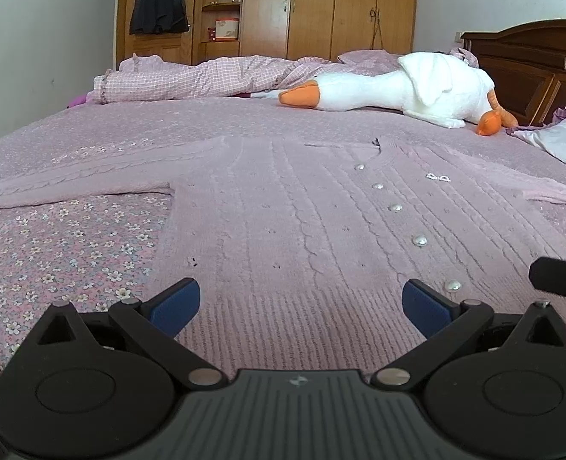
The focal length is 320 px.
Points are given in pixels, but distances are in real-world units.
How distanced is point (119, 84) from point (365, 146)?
867mm

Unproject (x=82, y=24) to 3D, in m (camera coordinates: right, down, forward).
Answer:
(-1.919, -1.855, 2.083)

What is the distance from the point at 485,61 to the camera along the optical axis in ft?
4.95

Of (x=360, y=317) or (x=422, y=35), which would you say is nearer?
(x=360, y=317)

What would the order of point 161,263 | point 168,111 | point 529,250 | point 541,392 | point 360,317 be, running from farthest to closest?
point 168,111 > point 529,250 > point 161,263 > point 360,317 > point 541,392

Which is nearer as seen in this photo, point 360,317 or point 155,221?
point 360,317

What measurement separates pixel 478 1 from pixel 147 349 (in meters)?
2.61

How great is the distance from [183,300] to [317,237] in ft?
0.55

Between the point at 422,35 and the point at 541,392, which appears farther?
the point at 422,35

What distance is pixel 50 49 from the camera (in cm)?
174.5

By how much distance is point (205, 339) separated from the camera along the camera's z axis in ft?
0.58

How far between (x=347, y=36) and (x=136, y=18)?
2215 millimetres

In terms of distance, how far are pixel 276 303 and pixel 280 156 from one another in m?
0.31

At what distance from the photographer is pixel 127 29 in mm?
2766

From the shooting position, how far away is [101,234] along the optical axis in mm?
264

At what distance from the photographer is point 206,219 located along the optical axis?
29.0cm

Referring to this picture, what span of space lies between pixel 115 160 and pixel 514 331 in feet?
1.61

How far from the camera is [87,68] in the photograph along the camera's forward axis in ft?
7.89

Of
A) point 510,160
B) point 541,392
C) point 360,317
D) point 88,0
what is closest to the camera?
point 541,392

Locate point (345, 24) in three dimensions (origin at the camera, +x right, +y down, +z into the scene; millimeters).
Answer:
(557, -1886, 2481)

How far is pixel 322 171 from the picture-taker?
42.5cm

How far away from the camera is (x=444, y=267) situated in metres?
0.24

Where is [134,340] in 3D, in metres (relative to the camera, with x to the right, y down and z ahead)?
(-0.039, 0.030, 0.075)
